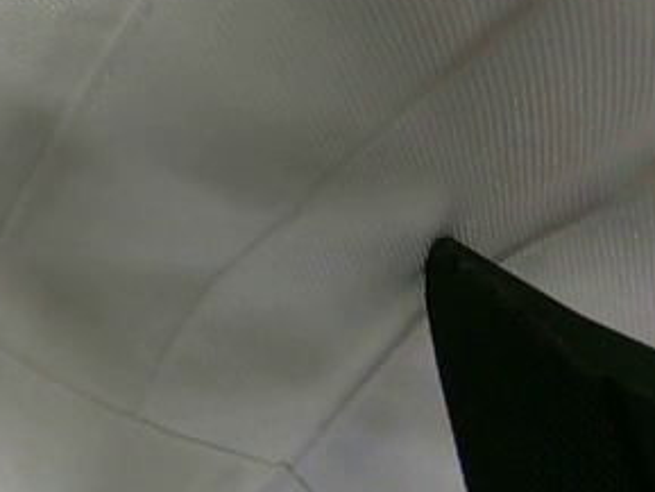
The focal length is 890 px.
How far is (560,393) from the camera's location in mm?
99

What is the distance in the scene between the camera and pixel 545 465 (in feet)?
0.342

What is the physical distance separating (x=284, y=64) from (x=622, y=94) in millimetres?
49

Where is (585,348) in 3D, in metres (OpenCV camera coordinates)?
(0.027, 0.010, 0.101)

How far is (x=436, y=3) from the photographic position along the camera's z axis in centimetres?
12.1

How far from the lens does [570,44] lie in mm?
127

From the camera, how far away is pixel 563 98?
0.433 feet

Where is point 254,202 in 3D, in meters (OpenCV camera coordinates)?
(-0.011, -0.007, 0.136)

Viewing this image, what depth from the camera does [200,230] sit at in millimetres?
137

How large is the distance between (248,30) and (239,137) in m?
0.016

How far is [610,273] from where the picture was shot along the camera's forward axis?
154mm

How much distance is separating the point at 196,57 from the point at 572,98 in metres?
0.054

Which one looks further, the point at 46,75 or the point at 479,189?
the point at 479,189

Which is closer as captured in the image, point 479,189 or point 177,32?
point 177,32

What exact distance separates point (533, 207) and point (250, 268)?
0.148ft

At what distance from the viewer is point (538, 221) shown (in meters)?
0.146

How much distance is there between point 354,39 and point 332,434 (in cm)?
8.3

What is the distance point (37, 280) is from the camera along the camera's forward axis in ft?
0.466

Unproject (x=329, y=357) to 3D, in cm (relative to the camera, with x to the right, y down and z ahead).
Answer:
(0.0, 1.9, 15.8)

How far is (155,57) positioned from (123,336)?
0.051m
